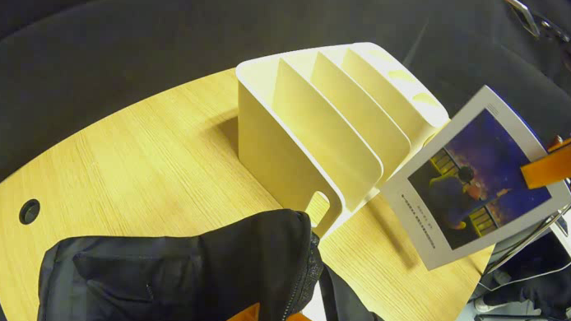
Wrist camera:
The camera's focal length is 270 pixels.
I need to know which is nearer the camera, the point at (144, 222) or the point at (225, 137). point at (144, 222)
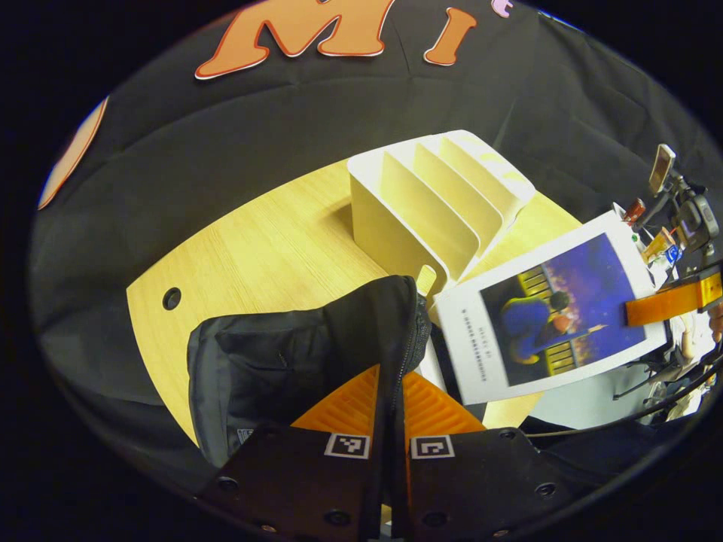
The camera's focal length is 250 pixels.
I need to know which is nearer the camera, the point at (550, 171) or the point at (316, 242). point at (316, 242)
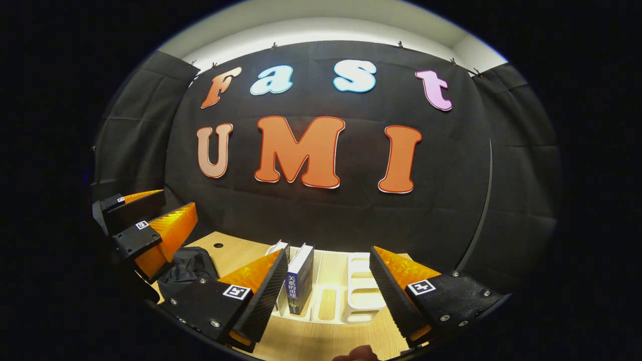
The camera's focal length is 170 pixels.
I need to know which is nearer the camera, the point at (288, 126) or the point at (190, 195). point at (288, 126)
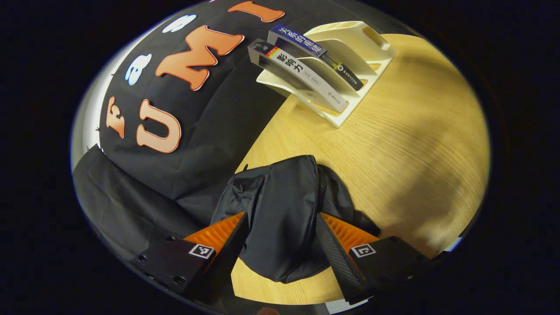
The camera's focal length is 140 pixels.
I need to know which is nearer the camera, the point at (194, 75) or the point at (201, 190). point at (194, 75)
